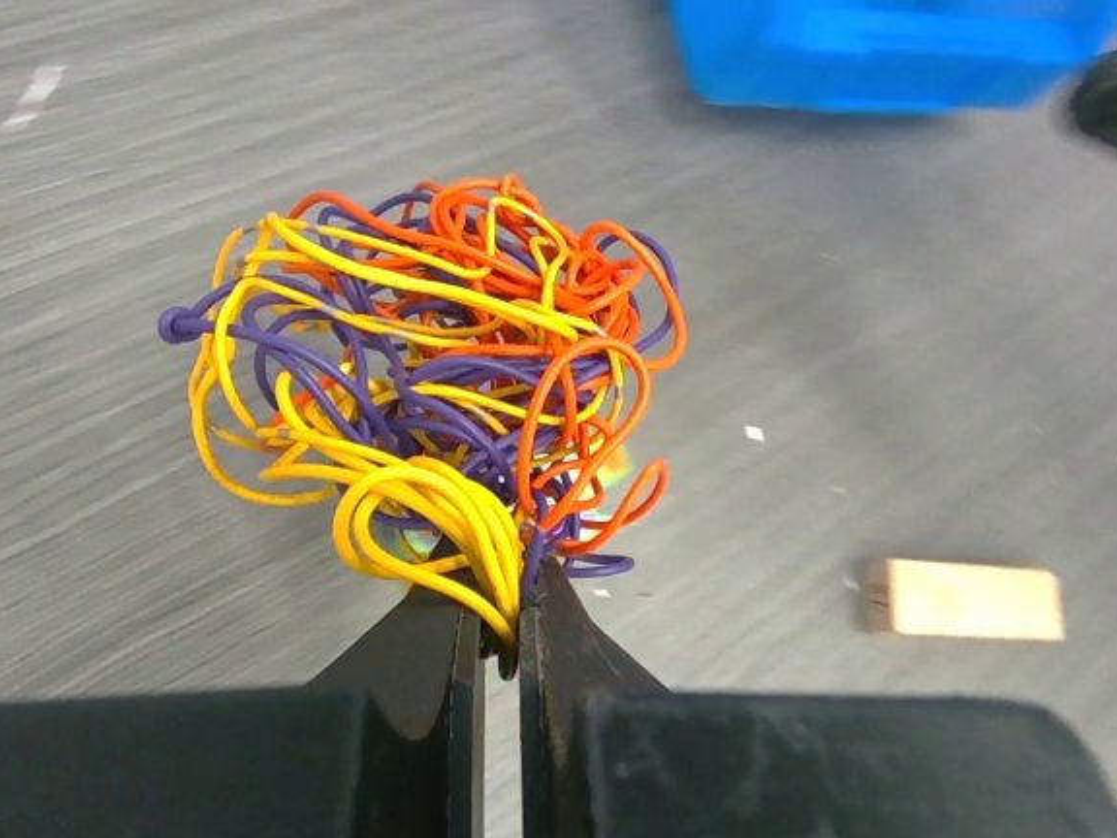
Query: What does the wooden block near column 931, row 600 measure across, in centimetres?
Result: 2.4 centimetres
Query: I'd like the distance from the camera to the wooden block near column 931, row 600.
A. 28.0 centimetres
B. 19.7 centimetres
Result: A.
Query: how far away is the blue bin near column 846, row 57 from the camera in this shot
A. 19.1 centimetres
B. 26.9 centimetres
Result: B.
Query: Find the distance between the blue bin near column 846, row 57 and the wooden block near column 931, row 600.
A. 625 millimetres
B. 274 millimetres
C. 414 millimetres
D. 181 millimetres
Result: D.
